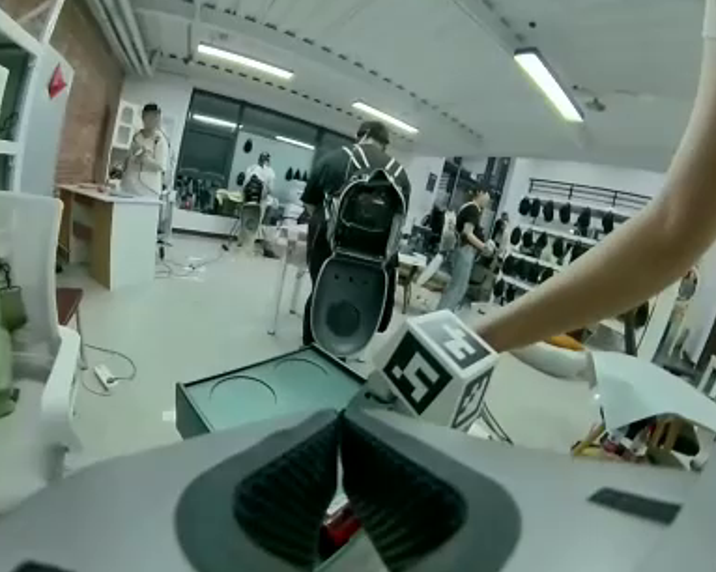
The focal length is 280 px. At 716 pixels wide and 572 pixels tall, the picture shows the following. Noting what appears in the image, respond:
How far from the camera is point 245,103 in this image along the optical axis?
366.4cm

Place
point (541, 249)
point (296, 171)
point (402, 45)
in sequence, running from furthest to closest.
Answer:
point (296, 171)
point (541, 249)
point (402, 45)

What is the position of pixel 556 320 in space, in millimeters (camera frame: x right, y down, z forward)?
(199, 36, 254)

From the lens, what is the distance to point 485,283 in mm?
3845

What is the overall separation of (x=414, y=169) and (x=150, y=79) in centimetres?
447.3

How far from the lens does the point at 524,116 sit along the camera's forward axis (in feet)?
9.770

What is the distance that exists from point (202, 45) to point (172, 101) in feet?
4.602

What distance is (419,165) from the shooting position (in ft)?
15.719

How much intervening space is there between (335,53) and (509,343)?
3.659 metres

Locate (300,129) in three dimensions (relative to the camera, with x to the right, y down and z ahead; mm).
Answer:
(-929, -2566, 4160)

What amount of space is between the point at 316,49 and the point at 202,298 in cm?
295.0

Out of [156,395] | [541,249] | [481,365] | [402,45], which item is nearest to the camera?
[481,365]

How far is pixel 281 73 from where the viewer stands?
2.741 m

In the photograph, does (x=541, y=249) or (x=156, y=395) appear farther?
(x=541, y=249)

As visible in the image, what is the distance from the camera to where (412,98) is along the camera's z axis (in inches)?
133.58

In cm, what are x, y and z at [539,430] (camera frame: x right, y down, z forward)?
(119.8, 96.0, 159.7)

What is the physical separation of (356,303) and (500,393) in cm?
155.6

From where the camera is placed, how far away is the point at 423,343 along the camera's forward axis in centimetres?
21.5

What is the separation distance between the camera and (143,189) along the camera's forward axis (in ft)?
6.443

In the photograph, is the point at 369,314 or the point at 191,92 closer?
the point at 369,314

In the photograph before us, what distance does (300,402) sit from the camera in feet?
1.137

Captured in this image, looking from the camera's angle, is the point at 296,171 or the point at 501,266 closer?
the point at 501,266

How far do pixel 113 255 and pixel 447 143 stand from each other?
4.841 m
